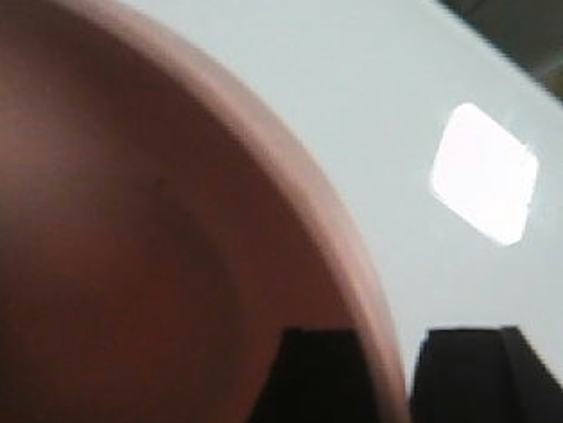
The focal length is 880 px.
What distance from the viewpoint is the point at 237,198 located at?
0.153 m

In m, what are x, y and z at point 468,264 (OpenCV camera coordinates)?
(0.125, 0.036, 0.583)

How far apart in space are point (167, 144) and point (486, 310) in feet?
1.502

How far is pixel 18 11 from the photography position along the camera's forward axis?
141 mm

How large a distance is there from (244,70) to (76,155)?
1.281ft

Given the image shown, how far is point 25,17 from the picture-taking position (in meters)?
0.141

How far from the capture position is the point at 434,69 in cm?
63.5

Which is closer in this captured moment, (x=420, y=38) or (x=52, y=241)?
(x=52, y=241)

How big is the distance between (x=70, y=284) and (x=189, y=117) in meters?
0.043

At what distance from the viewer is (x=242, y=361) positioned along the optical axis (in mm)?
163

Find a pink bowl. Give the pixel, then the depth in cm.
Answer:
(33,180), 16.3 cm

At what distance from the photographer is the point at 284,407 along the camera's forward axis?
98 mm

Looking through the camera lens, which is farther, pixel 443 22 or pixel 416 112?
pixel 443 22

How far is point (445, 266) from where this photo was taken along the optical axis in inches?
22.51

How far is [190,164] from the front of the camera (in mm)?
153

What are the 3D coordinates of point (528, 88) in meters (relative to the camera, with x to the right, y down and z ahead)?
(0.197, -0.098, 0.687)

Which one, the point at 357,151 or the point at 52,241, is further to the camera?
the point at 357,151

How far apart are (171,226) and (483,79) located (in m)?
0.539
